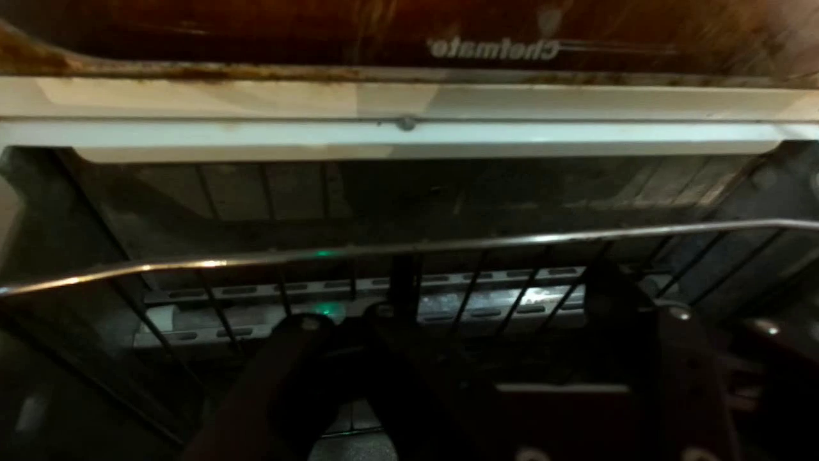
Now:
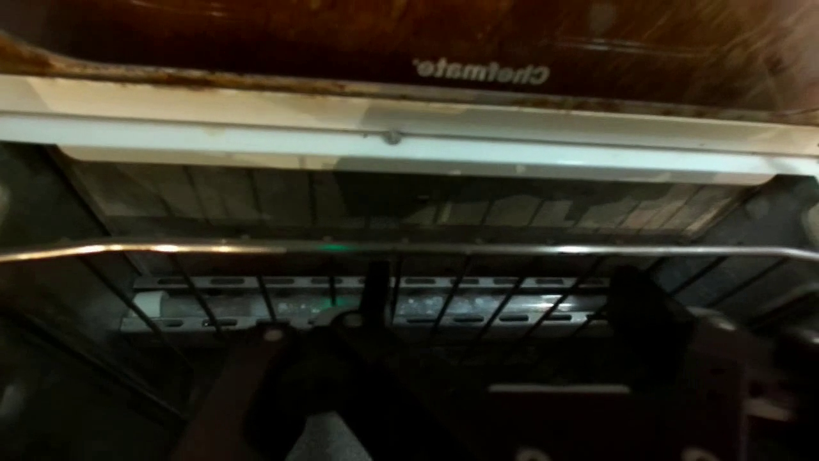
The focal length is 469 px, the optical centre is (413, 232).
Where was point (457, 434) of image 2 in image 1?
on the gripper
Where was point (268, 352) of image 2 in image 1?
on the gripper
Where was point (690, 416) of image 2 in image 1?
on the gripper
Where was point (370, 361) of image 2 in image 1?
on the gripper
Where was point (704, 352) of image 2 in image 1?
on the gripper
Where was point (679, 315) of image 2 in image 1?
on the gripper
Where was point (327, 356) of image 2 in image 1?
on the gripper
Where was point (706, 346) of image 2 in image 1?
on the gripper
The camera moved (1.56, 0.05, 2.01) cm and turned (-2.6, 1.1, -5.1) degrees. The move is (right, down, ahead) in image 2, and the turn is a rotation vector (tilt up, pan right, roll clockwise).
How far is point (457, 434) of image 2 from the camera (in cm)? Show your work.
Same point in image 1: it moves with the camera, so can't triangulate
Depth by eye ≈ 7.4 cm
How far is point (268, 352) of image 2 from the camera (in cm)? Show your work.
Same point in image 1: it moves with the camera, so can't triangulate
Depth by eye ≈ 10.3 cm
